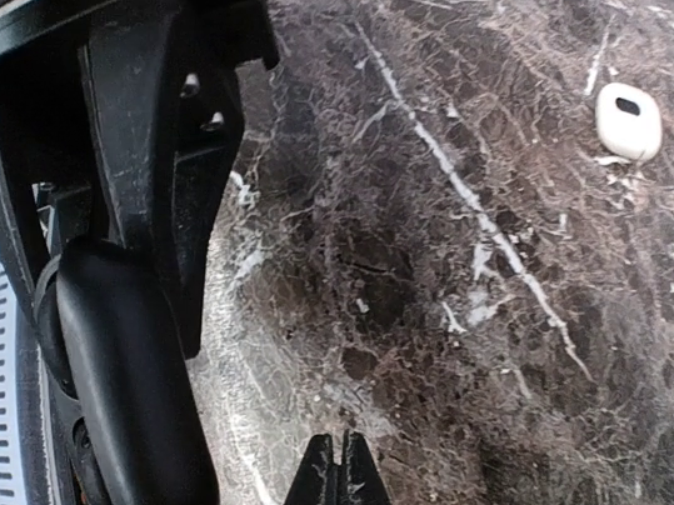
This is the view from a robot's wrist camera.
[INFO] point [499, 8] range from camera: 28.1 cm
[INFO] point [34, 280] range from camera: 8.0 cm
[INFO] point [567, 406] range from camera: 18.4 cm
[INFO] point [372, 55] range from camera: 27.3 cm
